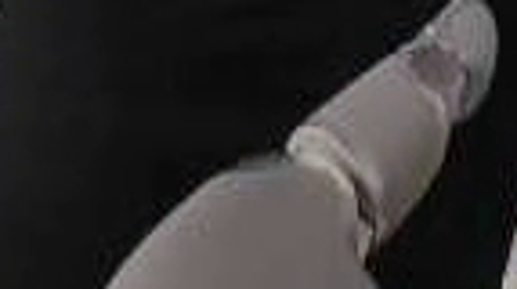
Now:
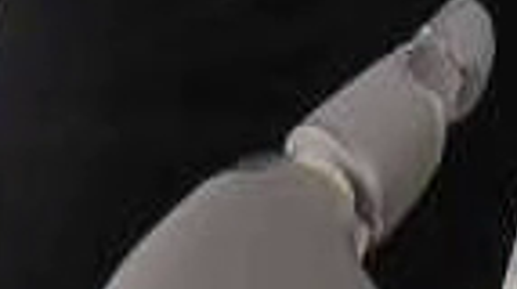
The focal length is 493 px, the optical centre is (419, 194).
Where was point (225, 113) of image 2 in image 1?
[226, 106]
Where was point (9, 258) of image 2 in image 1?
[10, 241]
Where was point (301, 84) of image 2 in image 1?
[301, 81]
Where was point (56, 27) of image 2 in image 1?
[59, 13]
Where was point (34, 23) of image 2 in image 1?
[38, 9]
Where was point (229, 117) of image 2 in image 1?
[229, 110]
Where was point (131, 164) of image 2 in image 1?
[133, 153]
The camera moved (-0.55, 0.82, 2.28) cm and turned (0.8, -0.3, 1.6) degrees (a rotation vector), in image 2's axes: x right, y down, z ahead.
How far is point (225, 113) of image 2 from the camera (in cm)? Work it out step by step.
In image 1: (226, 106)
Lens distortion: too large to triangulate
Estimated depth ≈ 86.3 cm
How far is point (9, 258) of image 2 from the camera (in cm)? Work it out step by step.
In image 1: (10, 241)
Lens distortion: too large to triangulate
Estimated depth ≈ 82.3 cm
